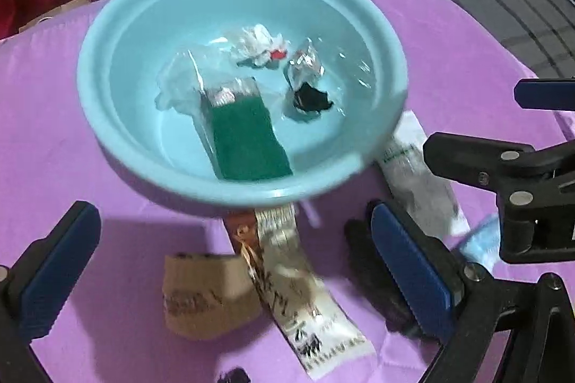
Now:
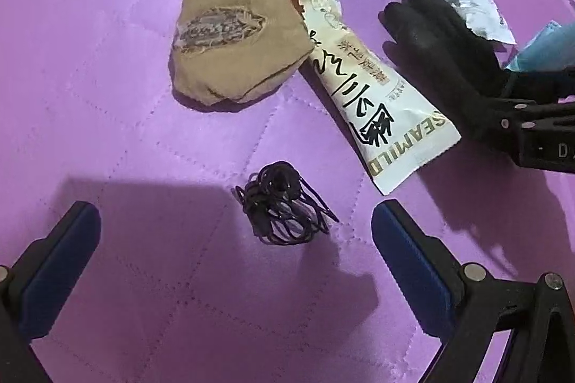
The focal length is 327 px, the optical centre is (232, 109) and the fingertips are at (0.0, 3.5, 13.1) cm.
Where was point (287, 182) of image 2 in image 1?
[243, 378]
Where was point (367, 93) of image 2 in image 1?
[303, 327]
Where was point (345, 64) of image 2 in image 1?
[290, 306]
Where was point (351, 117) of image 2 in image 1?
[291, 340]
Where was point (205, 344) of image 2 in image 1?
out of view
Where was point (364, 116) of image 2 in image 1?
[300, 341]
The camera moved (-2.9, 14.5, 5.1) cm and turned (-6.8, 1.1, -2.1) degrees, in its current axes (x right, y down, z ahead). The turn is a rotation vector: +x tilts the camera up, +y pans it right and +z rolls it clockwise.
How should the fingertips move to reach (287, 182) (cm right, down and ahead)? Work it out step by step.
Same point in image 1: (243, 378)
Lens distortion: too large to triangulate
Estimated depth ≈ 15.0 cm
Right of the camera = (x - centre x) * depth / focal length = (287 - 232) * 15.0 / 327 = 2.5 cm
Down from the camera = (y - centre y) * depth / focal length = (182 - 109) * 15.0 / 327 = 3.3 cm
Offset = (right, down, depth) - fingertips = (2.5, 3.3, 15.0) - (0.0, 3.5, 13.1) = (2.5, -0.2, 1.9) cm
Would closing now pinch that exact spot? no
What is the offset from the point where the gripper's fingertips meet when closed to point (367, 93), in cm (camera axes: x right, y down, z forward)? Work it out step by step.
Same point in image 1: (303, 327)
Lens distortion: too large to triangulate
Estimated depth ≈ 16.4 cm
Right of the camera ≈ 7.2 cm
Down from the camera ≈ -0.9 cm
Offset = (right, down, depth) - fingertips = (7.2, -0.9, 16.4) - (0.0, 3.5, 13.1) = (7.2, -4.4, 3.3) cm
Would closing now pinch that exact spot? no
